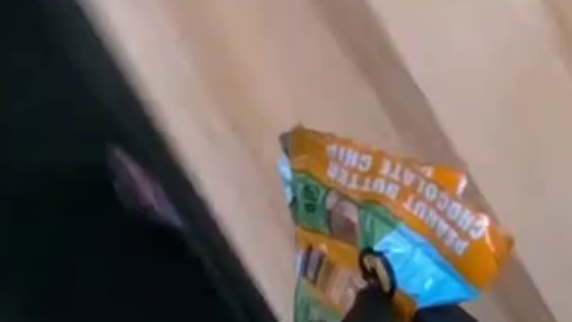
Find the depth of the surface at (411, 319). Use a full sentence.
The surface at (411, 319) lies at roughly 0.090 m from the camera.

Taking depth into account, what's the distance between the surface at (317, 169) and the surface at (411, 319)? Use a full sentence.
Measured point to point, the surface at (317, 169) and the surface at (411, 319) are 0.037 m apart.

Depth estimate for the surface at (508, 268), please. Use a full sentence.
The image puts the surface at (508, 268) at a depth of 0.155 m.

